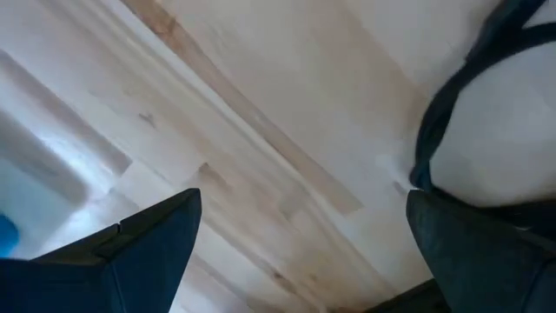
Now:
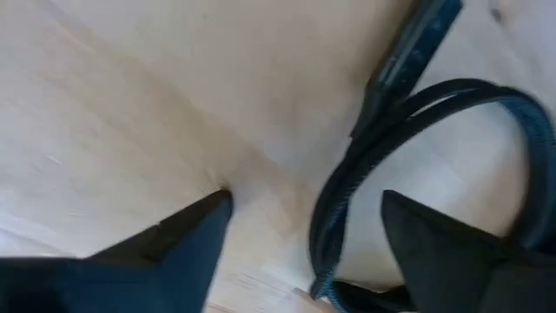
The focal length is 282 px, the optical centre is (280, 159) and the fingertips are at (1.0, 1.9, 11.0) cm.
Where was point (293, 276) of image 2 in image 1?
[395, 171]
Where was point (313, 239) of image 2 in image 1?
[420, 134]
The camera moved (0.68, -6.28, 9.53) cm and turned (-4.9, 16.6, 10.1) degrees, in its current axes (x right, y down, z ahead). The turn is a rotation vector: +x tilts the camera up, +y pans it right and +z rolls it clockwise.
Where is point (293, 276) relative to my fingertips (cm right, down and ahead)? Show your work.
Match in image 1: (395, 171)
Lens distortion: small
Without the rotation = (395, 171) rotated by (4.9, -16.6, -10.1) degrees = (306, 135)
Disparity in y = 135 - 276 = -141 px
Pixels from centre = 135 - 159 = -24 px
Depth = (focal length * move down - pixels from centre * move ahead) / disparity = (282 * (-6.28) - (-24) * 9.53) / (-141) = (-1770.96 - (-228.72)) / (-141) = -1542.24 / (-141) = 10.9 cm
Right of the camera = (x - centre x) * depth / focal length = (293 - 280) * 10.9 / 282 = 0.5 cm
Down from the camera = (y - centre y) * depth / focal length = (276 - 159) * 10.9 / 282 = 4.5 cm
Offset = (right, down, depth) - fingertips = (0.5, 4.5, 10.9) - (1.0, 1.9, 11.0) = (-0.5, 2.6, -0.1) cm
Would closing now pinch that exact spot? no
